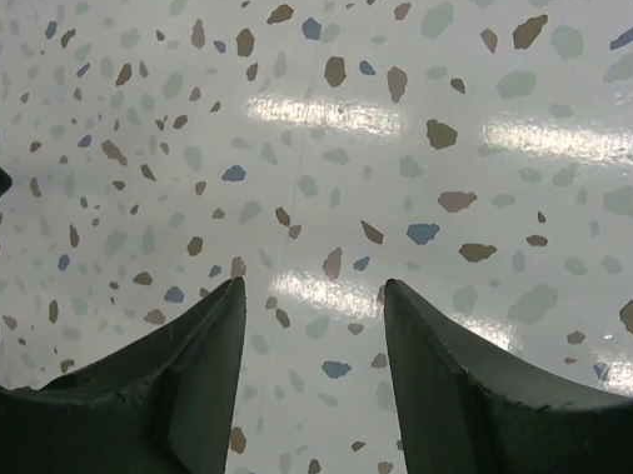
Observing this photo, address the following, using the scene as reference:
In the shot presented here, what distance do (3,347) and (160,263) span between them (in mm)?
211

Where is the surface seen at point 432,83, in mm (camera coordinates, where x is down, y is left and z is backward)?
(-88, -66, -278)

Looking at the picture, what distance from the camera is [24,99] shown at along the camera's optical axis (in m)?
0.427

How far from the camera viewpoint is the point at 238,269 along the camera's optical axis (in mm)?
340

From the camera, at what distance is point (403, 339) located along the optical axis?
0.119 meters

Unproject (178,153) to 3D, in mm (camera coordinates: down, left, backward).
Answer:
(-61, 100, -357)

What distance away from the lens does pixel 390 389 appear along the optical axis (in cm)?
29.7

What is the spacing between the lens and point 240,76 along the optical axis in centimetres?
33.2

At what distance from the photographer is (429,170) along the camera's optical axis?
0.923 feet

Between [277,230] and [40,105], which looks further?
[40,105]

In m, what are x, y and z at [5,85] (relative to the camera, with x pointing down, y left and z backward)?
(-0.136, 0.280, -0.437)

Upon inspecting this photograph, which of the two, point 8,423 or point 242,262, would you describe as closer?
point 8,423

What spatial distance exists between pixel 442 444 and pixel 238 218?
270mm

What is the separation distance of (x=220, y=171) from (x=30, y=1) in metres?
0.251

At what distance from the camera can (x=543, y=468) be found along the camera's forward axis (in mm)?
53

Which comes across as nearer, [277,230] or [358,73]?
[358,73]

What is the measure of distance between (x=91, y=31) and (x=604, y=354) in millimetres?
419

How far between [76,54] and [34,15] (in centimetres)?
6.6

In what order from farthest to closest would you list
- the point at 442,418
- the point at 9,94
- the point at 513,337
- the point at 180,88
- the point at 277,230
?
the point at 9,94 > the point at 180,88 > the point at 277,230 > the point at 513,337 > the point at 442,418

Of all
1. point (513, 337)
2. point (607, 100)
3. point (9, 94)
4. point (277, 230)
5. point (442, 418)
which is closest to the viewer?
point (442, 418)

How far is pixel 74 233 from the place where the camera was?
0.407 m

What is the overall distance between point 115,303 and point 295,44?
0.241 m

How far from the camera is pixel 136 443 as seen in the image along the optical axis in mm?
63
